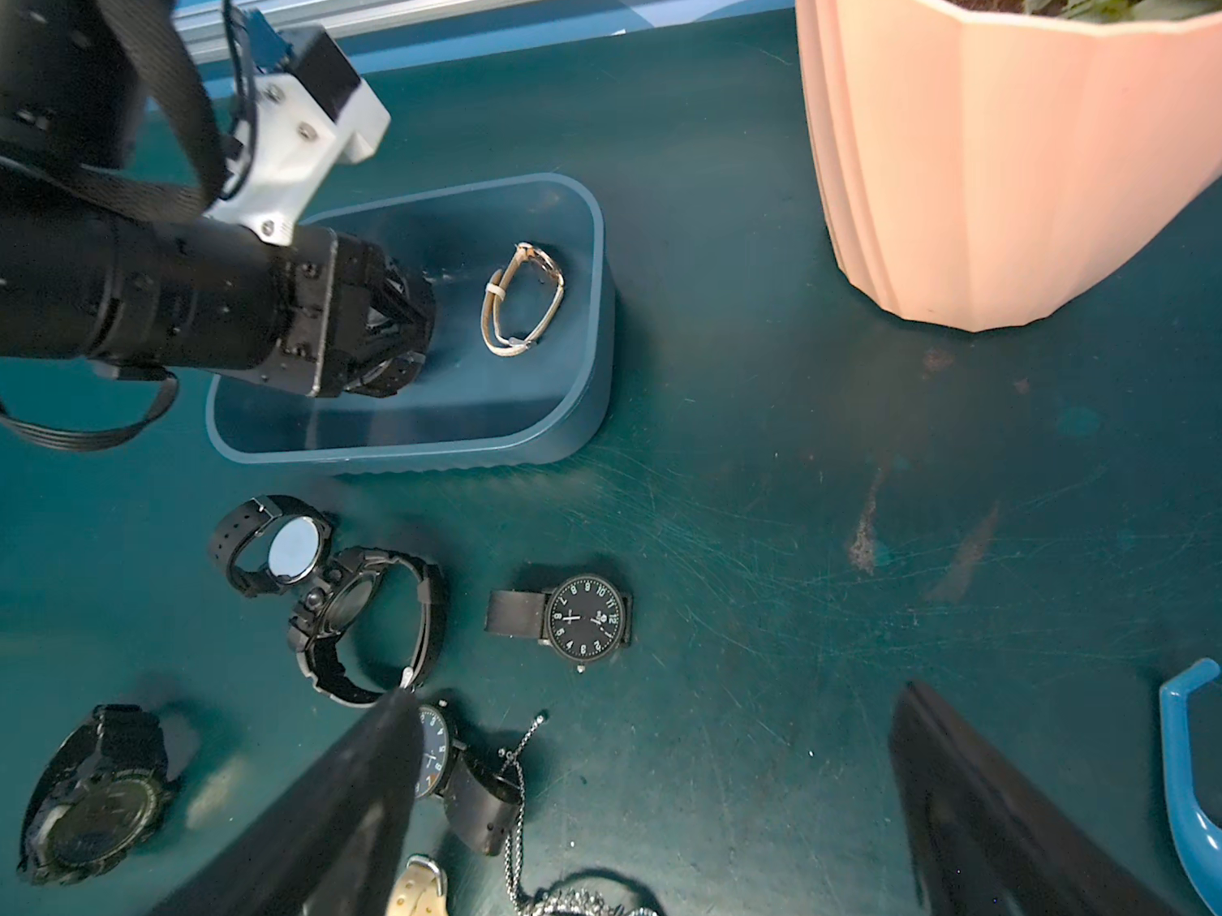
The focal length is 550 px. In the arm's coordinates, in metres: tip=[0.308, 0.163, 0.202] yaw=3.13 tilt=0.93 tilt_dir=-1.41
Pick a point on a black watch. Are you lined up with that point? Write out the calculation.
Black watch: pixel (104, 793)
Where the gripper would land, going straight down: (734, 714)
Error right in the picture ~ -0.324 m
Error up in the picture ~ -0.038 m
Picture right, in the arm's axes = (cos(yaw), sin(yaw)) = (cos(3.13), sin(3.13)) = (-1.000, 0.012)
Picture up, in the arm's axes = (-sin(yaw), cos(yaw)) = (-0.012, -1.000)
Move = error right * picture right + error up * picture up = -0.324 * (-1.000, 0.012) + (-0.038) * (-0.012, -1.000) = (0.324, 0.034) m
Goal = tip + move = (0.308, 0.163) + (0.324, 0.034) = (0.632, 0.197) m
Length of the move = sqrt(0.324**2 + 0.034**2) = 0.326 m
Lined up (within 0.02 m)? 0.326 >= 0.02, so no
